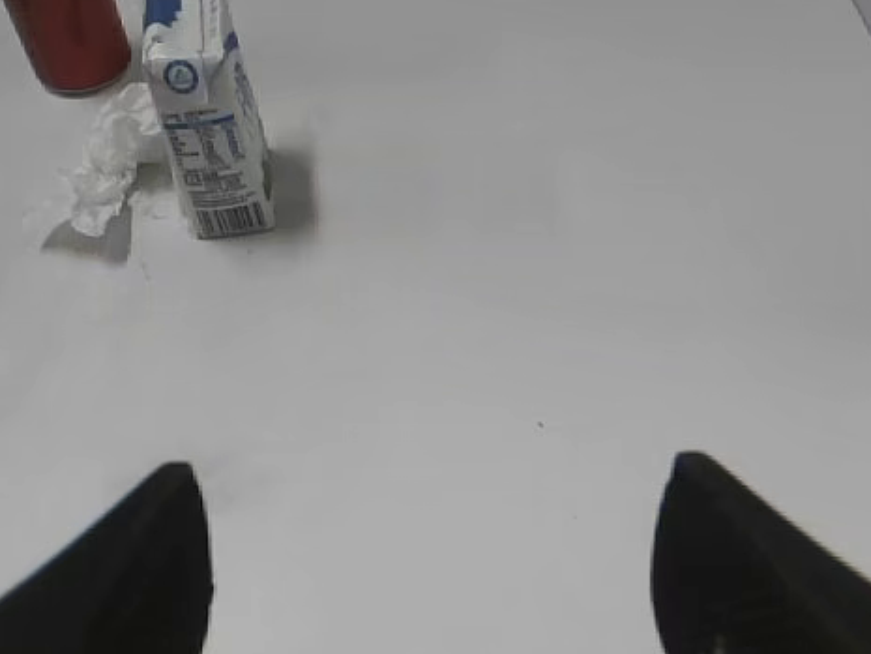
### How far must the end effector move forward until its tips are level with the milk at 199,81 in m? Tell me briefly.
Close to 0.295 m.

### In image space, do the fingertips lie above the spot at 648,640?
Yes.

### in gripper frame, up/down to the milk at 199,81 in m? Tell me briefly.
0.013 m up in the tool frame.

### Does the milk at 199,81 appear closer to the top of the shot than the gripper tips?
Yes.

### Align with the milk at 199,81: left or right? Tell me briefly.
My answer: left.

